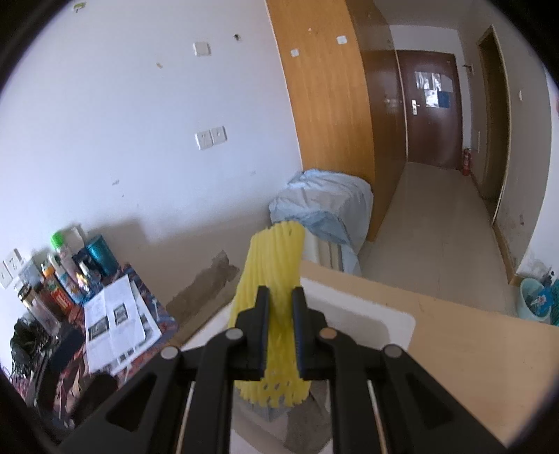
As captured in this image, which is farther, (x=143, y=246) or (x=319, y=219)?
(x=319, y=219)

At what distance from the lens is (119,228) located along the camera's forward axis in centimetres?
68.3

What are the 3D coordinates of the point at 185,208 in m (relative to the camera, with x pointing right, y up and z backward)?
(-0.436, 0.136, -0.921)

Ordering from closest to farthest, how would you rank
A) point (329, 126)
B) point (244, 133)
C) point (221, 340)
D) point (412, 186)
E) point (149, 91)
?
point (221, 340) → point (149, 91) → point (244, 133) → point (329, 126) → point (412, 186)

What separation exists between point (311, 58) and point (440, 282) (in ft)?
5.51

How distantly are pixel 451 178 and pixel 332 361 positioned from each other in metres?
3.34

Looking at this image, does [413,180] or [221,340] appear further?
[413,180]

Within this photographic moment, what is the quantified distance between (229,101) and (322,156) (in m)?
0.77

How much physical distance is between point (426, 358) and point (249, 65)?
145.4 cm

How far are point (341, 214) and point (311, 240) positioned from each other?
25.4cm

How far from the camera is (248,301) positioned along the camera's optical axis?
12.9 centimetres

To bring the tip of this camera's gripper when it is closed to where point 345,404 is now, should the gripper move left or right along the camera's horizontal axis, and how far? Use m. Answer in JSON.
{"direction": "right", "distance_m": 0.016}

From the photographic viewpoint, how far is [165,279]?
900 millimetres

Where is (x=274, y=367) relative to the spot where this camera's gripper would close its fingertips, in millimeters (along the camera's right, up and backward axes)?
(-4, -33, 30)

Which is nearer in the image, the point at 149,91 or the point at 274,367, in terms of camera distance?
the point at 274,367

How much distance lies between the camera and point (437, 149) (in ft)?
8.21

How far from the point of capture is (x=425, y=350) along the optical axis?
236 mm

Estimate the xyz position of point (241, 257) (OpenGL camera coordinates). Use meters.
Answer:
(-0.227, -0.117, -1.280)

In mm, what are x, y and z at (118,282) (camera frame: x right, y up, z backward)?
(-493, -135, -509)

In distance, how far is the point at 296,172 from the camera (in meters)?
1.53

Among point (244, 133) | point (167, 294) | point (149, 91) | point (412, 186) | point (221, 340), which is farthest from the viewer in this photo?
point (412, 186)

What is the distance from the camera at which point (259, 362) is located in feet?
0.21

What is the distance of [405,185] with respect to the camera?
2251mm

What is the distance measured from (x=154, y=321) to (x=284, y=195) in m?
1.11

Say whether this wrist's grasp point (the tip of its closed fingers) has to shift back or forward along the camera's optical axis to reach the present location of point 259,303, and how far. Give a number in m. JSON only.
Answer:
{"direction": "back", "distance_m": 0.030}

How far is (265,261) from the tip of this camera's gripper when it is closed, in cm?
2.4

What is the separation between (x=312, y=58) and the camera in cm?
101.0
